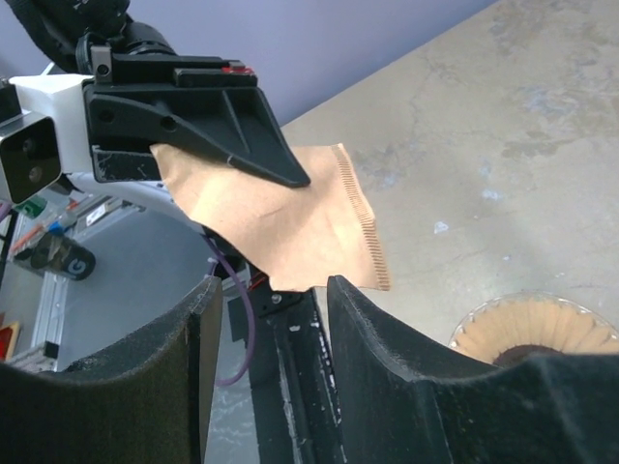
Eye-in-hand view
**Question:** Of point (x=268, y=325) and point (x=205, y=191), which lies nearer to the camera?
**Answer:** Point (x=205, y=191).

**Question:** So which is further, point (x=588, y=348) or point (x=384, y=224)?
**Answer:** Point (x=384, y=224).

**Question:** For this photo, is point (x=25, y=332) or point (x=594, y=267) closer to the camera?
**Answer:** Point (x=594, y=267).

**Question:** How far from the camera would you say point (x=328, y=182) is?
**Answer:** Approx. 23.1 centimetres.

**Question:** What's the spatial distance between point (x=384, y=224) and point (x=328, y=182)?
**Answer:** Approx. 35.2 centimetres.

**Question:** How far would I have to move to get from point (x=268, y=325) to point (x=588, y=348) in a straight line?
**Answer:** Approx. 37.7 centimetres.

